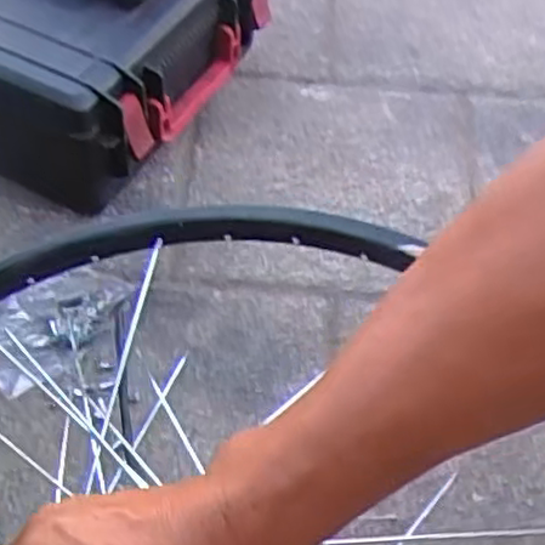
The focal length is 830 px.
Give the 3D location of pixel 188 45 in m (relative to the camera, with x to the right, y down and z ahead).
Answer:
(-0.068, -0.183, 0.671)

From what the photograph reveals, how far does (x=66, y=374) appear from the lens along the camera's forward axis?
0.575 m

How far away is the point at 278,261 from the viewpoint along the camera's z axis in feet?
2.088

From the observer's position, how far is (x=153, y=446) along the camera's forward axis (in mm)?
546

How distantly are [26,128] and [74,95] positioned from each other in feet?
0.265

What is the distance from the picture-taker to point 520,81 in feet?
2.602

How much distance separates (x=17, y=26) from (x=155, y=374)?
29.5cm

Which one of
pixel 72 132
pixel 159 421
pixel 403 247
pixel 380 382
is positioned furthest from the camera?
pixel 72 132

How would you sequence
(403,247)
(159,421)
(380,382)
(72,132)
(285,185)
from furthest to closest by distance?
(285,185)
(72,132)
(159,421)
(403,247)
(380,382)

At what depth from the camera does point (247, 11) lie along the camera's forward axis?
71.5 centimetres

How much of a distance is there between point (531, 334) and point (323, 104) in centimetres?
51.0

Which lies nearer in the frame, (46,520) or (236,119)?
(46,520)

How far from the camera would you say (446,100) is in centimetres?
76.8

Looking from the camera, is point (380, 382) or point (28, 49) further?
point (28, 49)

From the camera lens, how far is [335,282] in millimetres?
628

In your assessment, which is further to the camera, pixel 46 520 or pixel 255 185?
pixel 255 185

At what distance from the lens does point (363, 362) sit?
0.302 meters

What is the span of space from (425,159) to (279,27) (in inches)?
8.66

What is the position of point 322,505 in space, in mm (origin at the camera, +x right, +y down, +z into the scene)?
(18, 85, 300)

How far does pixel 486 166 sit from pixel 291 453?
0.472 metres

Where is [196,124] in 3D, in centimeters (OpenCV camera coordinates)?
(-6.8, -13.1, 73.5)

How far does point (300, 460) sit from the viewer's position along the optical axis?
0.987ft

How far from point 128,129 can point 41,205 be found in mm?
119
